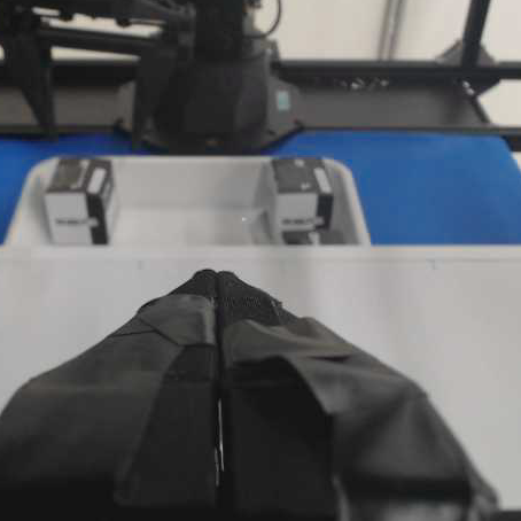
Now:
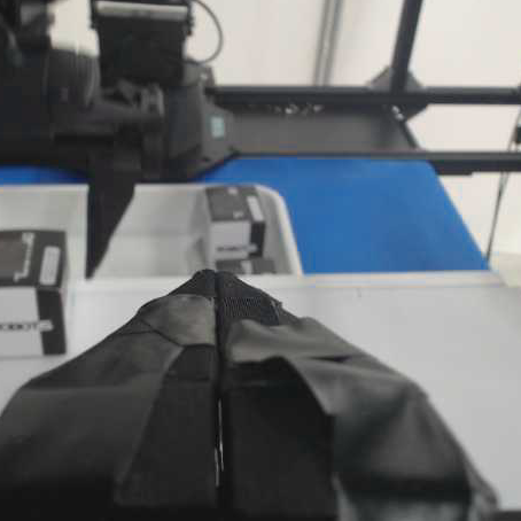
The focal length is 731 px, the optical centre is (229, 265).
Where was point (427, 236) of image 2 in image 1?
[500, 212]
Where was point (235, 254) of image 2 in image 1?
[302, 226]
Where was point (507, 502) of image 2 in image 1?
out of view
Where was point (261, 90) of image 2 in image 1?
[327, 64]
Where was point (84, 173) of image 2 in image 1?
[149, 145]
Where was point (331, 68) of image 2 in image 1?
[397, 41]
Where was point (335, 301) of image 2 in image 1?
[407, 272]
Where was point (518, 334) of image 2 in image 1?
out of view
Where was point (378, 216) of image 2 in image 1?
[448, 191]
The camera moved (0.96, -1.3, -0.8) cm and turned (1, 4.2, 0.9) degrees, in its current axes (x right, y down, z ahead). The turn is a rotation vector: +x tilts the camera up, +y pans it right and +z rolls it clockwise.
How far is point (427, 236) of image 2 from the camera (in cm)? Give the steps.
In image 1: (500, 212)
Lens distortion: small
Without the rotation = (500, 212) rotated by (-1, -4.2, -0.9) degrees = (440, 222)
Disparity in y = 222 - 236 = -14 px
Pixels from centre = 222 - 265 = -43 px
Depth = (focal length × move down - pixels from centre × move ahead) / disparity = (731 × (-1.3) - (-43) × (-0.8)) / (-14) = (-950.3 - 34.4) / (-14) = -984.7 / (-14) = 70.3 cm
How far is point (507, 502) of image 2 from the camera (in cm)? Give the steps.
In image 1: out of view, so can't triangulate
Depth ≈ 38.4 cm
